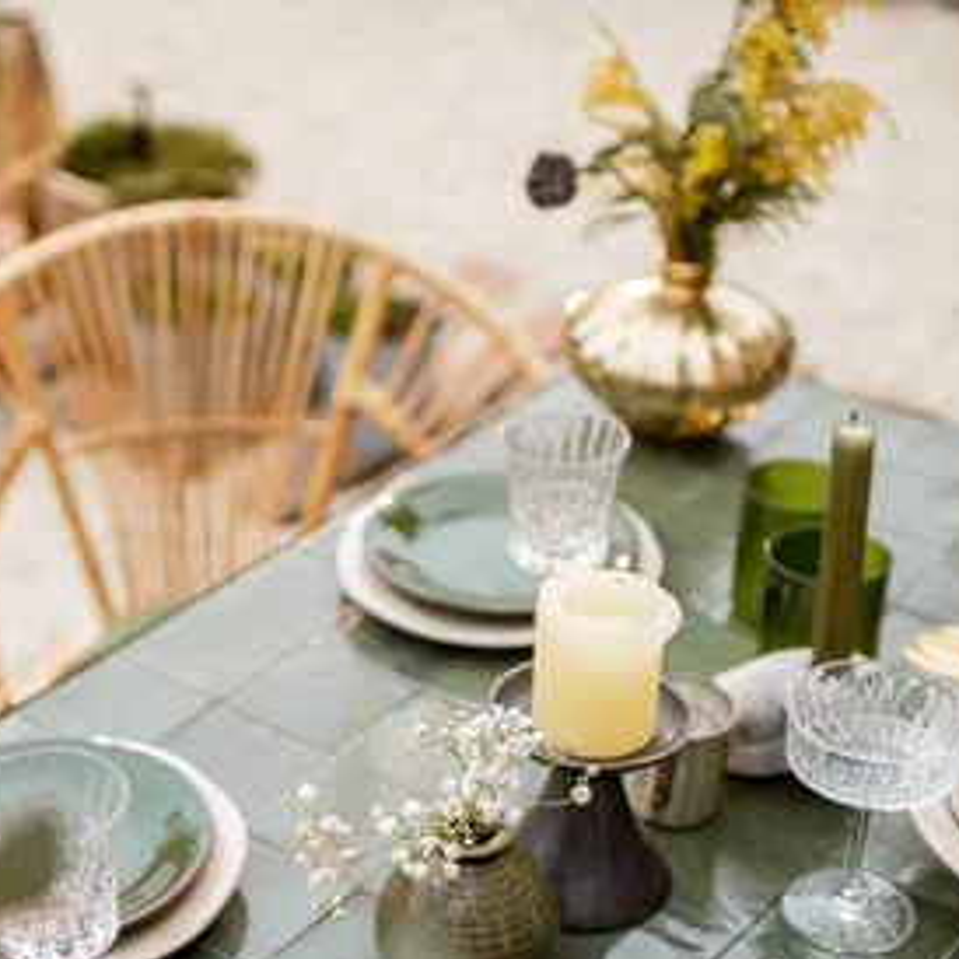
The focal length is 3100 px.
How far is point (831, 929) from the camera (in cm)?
168.8
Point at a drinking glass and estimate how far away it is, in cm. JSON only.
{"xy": [61, 925], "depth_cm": 152.8}
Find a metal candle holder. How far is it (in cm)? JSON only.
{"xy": [596, 827], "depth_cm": 168.9}
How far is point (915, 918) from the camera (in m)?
1.699
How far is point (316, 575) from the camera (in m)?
2.044
